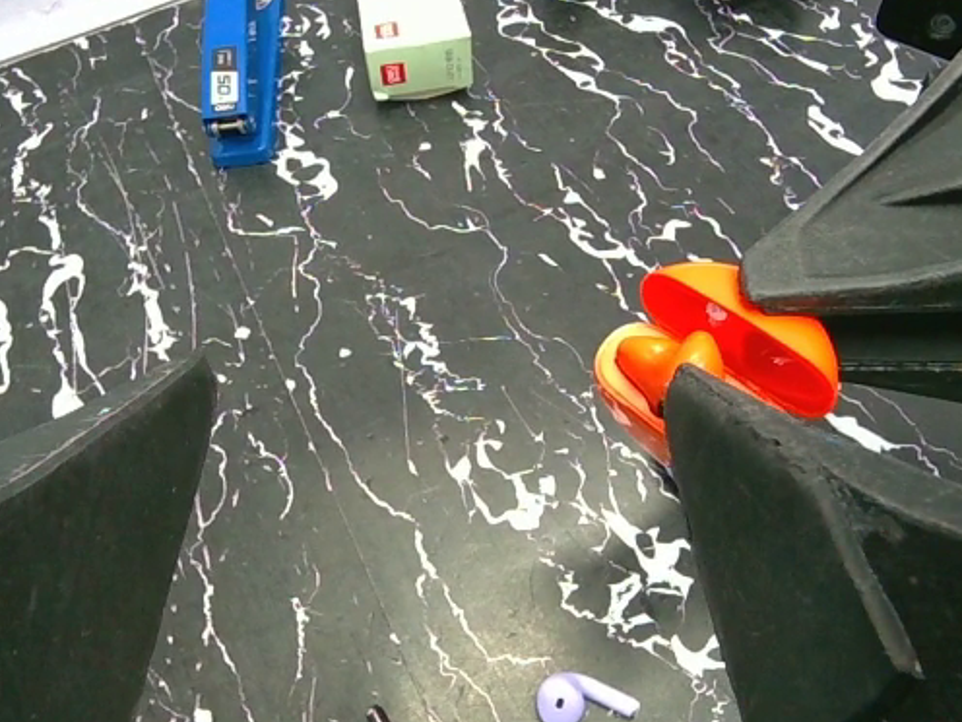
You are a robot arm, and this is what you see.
(1) how far left-right is the blue stapler relative to the hand
(Unit: centimeters)
Solution: Left: 10.6 centimetres.
(2) Tell the distance of the fingers tips to the white box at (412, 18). (Unit: centimeters)
Solution: 29.6 centimetres.
(3) I want to know how far the blue stapler is from the camera. (Unit: centimeters)
Solution: 40.2 centimetres.
